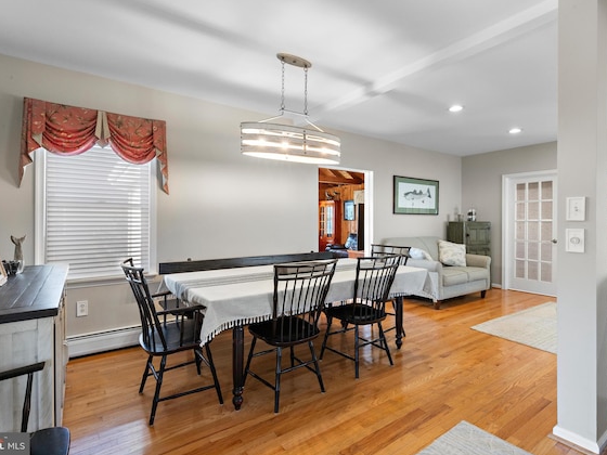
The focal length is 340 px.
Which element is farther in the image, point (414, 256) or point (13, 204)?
point (414, 256)

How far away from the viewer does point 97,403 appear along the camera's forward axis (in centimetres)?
219

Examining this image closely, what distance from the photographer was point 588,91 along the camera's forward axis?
1686 millimetres

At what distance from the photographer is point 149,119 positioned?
3.16 metres

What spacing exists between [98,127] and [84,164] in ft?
1.18

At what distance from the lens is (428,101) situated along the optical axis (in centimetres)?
347

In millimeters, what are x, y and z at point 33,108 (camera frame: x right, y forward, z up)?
(-2131, 2631, 935)

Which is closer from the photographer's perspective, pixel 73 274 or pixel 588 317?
pixel 588 317

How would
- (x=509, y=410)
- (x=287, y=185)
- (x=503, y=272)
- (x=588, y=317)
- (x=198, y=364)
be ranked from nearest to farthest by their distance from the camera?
1. (x=588, y=317)
2. (x=509, y=410)
3. (x=198, y=364)
4. (x=287, y=185)
5. (x=503, y=272)

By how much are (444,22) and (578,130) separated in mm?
1044

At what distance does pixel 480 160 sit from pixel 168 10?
570 centimetres

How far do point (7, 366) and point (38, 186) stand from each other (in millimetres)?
2047

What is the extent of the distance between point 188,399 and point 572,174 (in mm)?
2633

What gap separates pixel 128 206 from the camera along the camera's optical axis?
10.4ft

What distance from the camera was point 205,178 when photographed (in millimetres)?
3525

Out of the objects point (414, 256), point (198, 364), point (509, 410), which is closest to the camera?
point (509, 410)

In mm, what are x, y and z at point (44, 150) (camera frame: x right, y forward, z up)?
(-2158, 2790, 647)

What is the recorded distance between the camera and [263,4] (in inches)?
78.3

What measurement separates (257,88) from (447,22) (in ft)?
5.69

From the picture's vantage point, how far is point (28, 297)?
1.49m

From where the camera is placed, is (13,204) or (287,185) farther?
(287,185)

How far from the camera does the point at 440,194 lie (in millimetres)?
6058

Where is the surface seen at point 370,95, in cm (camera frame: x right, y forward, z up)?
(63, 319, 125)
